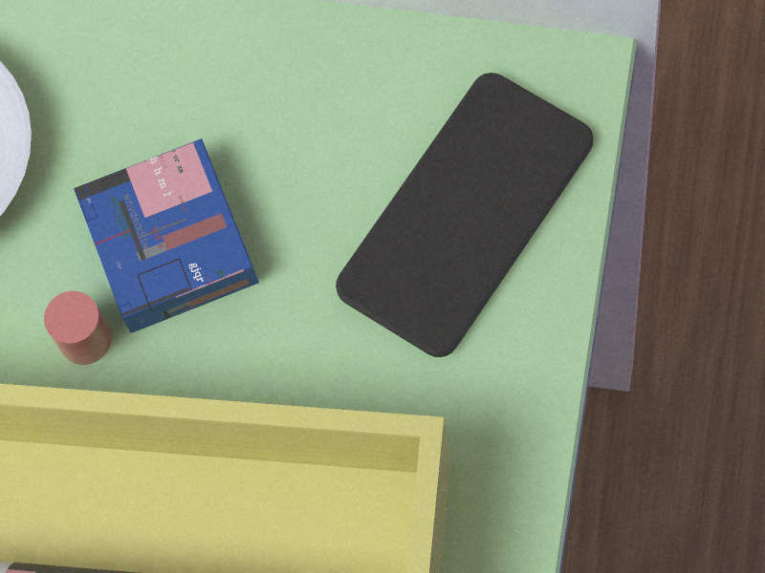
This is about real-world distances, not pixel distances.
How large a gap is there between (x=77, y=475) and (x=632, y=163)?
42.6 cm

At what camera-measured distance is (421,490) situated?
117.5 centimetres

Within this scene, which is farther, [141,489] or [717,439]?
[717,439]

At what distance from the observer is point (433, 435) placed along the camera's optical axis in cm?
118.3

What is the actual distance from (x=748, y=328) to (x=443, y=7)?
71.9cm

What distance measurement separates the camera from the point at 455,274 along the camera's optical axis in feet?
4.20

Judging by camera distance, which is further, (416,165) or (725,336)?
(725,336)

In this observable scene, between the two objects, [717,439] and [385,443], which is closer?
[385,443]

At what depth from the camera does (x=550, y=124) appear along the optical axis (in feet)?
4.28

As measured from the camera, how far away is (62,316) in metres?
1.26

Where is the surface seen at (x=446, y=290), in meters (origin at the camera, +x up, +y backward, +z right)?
(-0.002, -1.277, 0.033)

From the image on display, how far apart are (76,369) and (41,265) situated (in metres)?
0.06

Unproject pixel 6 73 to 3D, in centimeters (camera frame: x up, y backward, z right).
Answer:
(11.6, -131.7, -20.3)

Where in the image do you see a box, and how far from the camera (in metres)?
[165,236], 1.279 metres

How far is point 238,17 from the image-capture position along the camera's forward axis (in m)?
1.35

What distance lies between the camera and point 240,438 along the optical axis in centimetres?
122.2

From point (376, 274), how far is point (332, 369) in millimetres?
55

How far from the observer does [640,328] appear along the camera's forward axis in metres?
1.98
